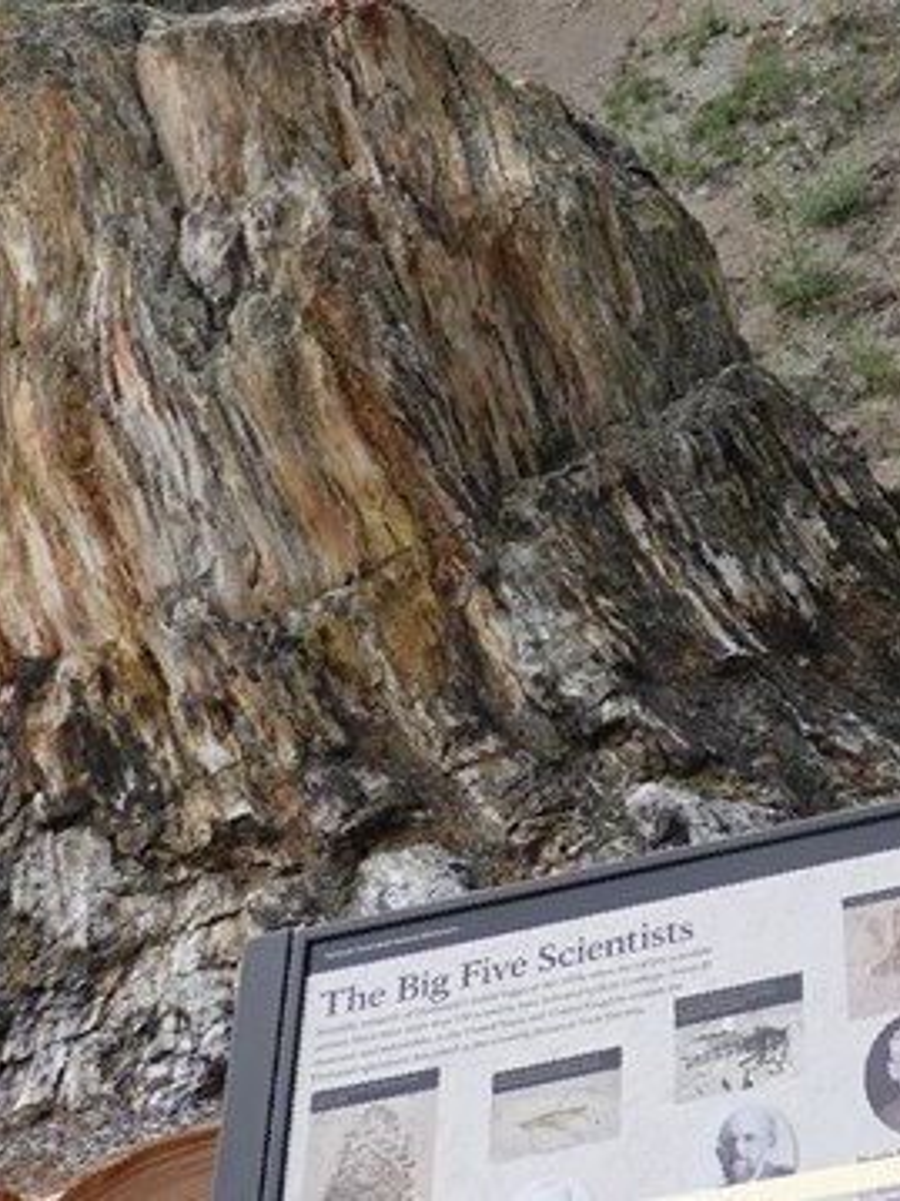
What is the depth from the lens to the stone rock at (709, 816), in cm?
544.1
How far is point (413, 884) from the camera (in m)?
5.43
